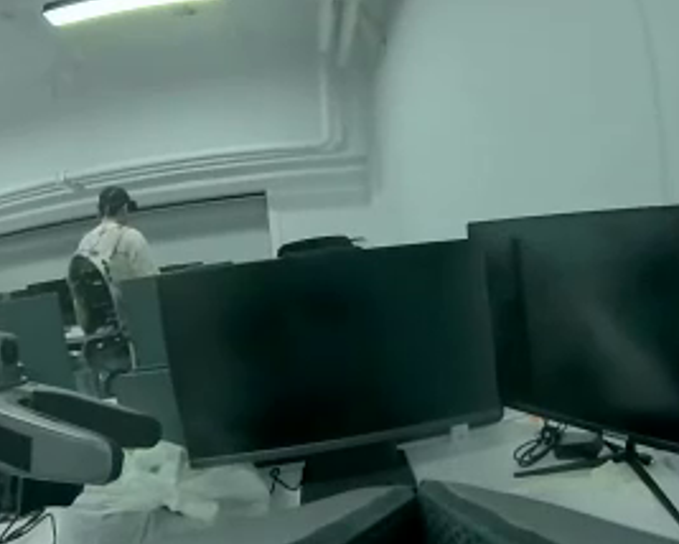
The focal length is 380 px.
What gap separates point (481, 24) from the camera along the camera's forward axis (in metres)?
1.149

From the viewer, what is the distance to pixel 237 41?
9.608ft

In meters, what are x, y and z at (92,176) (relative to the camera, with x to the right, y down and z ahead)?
(-1.969, -0.751, 2.903)

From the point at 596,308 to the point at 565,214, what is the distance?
155mm

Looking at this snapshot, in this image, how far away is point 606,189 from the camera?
2.205ft

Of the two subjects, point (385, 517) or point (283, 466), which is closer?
point (385, 517)

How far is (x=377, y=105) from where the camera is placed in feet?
10.023

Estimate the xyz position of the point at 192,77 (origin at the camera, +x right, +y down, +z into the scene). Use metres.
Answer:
(-1.220, -1.541, 2.949)

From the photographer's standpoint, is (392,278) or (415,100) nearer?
(392,278)

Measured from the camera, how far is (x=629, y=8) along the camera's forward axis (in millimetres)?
517

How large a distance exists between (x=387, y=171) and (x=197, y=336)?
8.296 ft

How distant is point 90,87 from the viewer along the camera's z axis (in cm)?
288.1

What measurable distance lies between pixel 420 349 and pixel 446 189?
1231 millimetres

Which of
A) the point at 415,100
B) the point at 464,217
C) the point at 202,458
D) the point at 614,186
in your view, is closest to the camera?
the point at 202,458

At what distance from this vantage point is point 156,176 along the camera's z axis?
9.967 ft

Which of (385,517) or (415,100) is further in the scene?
(415,100)

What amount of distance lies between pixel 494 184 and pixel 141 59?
307.4 centimetres

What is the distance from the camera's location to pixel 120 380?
0.735 meters

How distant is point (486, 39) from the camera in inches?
44.43

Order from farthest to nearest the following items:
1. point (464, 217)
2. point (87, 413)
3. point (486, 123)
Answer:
1. point (464, 217)
2. point (486, 123)
3. point (87, 413)

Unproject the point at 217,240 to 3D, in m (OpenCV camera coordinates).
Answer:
(-1.111, -0.289, 3.544)

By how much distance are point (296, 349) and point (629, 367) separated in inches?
19.93

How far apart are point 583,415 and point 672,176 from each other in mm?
442
